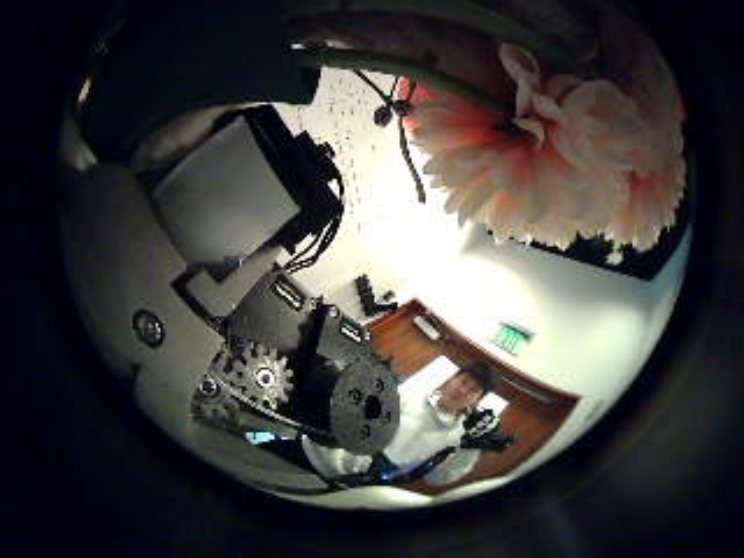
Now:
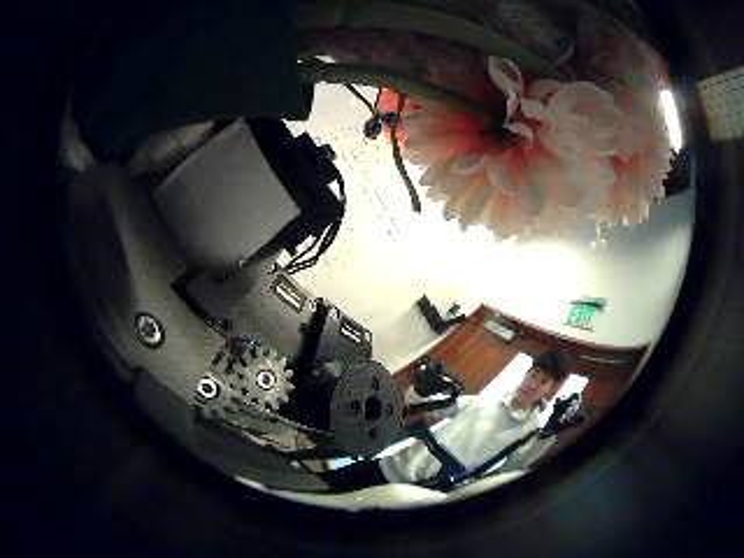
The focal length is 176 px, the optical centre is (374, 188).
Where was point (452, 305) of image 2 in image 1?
[387, 291]
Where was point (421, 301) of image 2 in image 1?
[360, 279]
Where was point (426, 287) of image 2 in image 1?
[369, 266]
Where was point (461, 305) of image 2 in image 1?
[396, 294]
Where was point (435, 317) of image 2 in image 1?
[369, 299]
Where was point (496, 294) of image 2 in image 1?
[430, 292]
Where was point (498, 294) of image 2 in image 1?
[432, 293]
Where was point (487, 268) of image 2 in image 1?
[428, 266]
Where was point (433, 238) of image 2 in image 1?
[390, 221]
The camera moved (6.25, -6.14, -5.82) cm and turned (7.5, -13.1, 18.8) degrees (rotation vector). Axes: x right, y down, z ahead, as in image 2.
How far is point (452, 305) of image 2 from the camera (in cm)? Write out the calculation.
Match in image 1: (387, 291)
Lens distortion: too large to triangulate
Depth by eye ≈ 131.6 cm
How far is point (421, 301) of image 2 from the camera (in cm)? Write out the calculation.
Match in image 1: (360, 279)
Lens distortion: too large to triangulate
Depth by eye ≈ 121.1 cm
